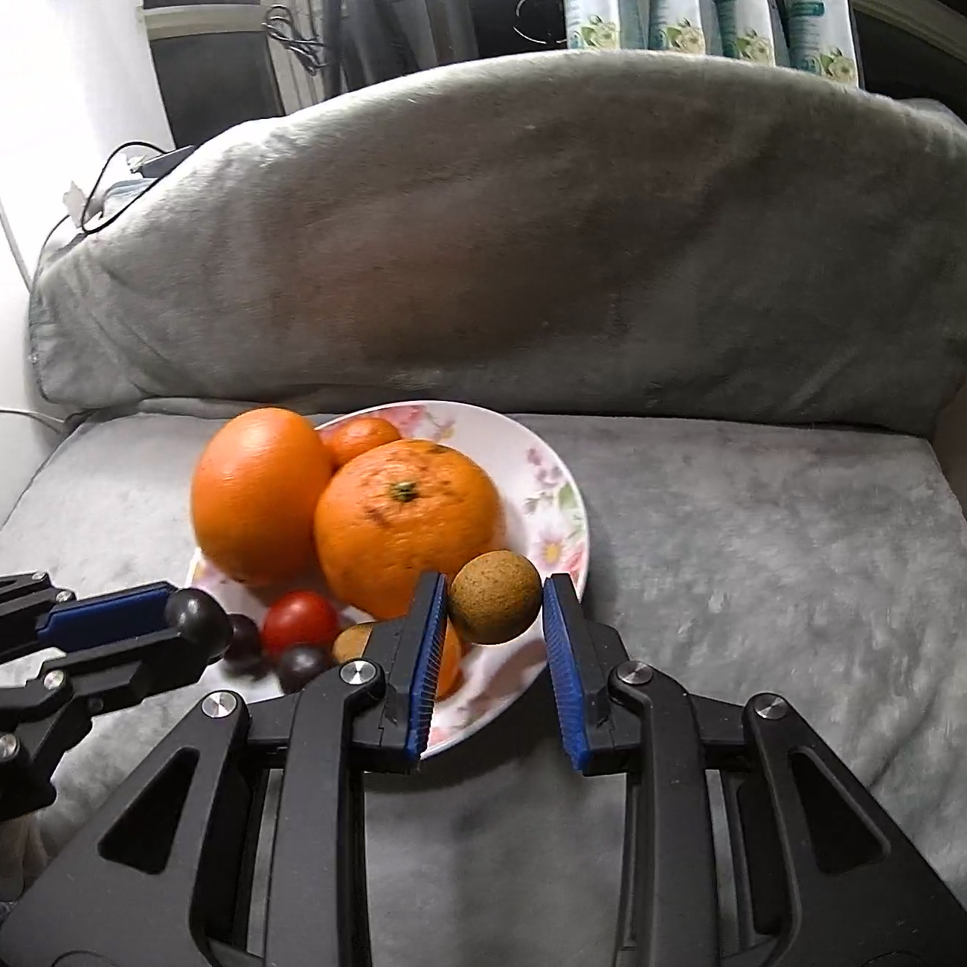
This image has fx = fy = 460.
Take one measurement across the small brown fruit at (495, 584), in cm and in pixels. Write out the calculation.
Actual span ≈ 2.6 cm
Endpoints: (495, 551), (495, 643)
Span in pixels = 643 - 551 = 92 px
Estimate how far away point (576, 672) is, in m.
0.082
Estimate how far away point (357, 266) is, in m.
0.215
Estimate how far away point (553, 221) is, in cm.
18.5
